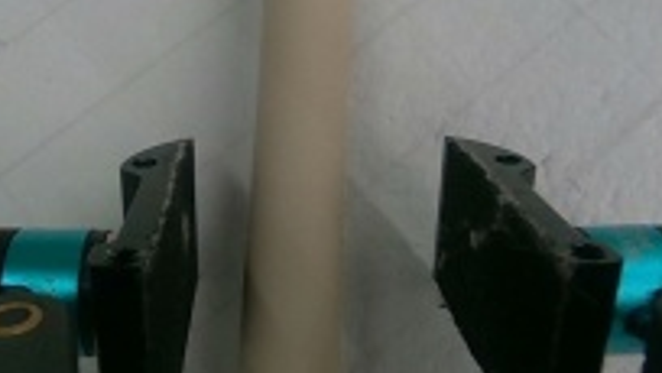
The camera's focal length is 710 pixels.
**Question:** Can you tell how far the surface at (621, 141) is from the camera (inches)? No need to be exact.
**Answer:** 5 inches.

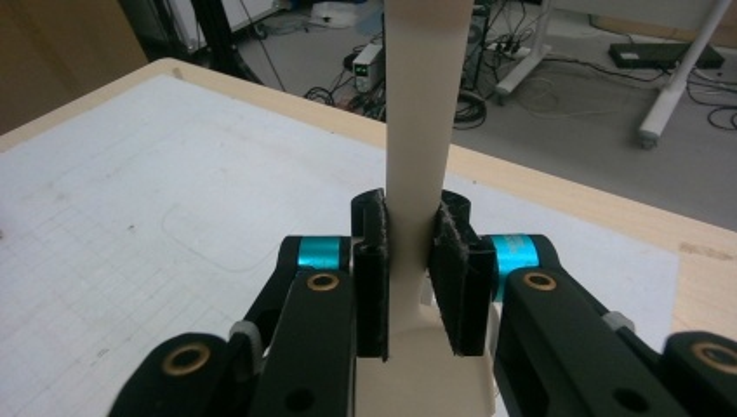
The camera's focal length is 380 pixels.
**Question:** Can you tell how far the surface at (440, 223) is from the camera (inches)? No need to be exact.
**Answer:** 4 inches.

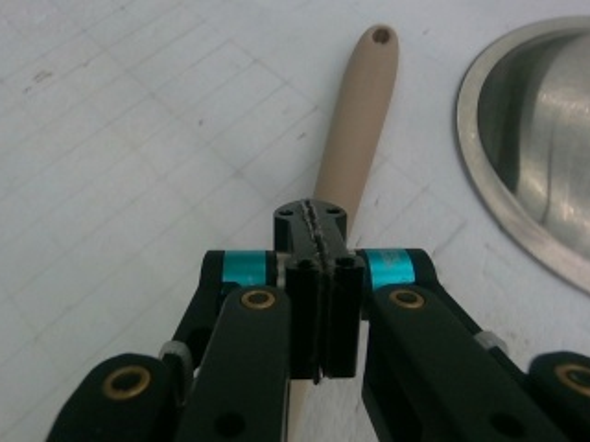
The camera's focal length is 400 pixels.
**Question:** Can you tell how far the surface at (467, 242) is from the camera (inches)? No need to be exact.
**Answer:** 6 inches.

